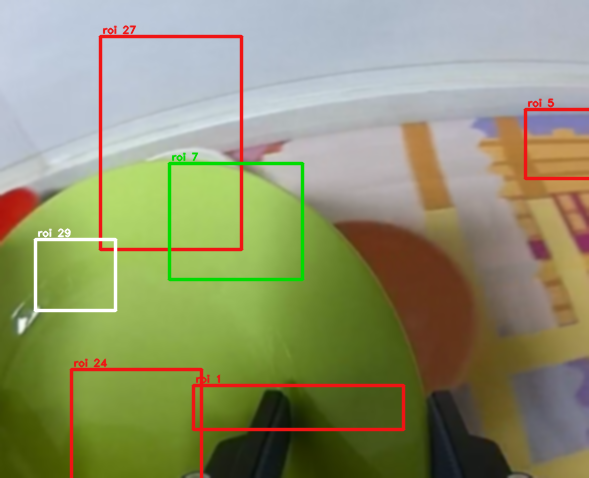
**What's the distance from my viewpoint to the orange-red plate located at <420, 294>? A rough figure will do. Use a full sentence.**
In this image, the depth of the orange-red plate located at <420, 294> is roughly 220 mm.

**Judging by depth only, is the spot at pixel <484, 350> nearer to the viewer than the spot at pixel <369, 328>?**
no

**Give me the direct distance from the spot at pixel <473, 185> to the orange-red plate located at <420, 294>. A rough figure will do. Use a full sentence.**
The orange-red plate located at <420, 294> lies at a distance from the spot at pixel <473, 185> of about 146 mm.

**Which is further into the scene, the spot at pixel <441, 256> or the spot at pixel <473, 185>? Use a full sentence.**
In terms of distance to the camera, between the spot at pixel <441, 256> and the spot at pixel <473, 185> the larger belongs to the spot at pixel <473, 185>.

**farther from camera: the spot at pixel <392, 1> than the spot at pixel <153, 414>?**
yes

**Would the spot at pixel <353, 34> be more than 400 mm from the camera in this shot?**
no

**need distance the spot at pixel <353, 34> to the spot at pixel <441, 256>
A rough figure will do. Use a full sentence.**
The distance of the spot at pixel <353, 34> from the spot at pixel <441, 256> is about 199 mm.

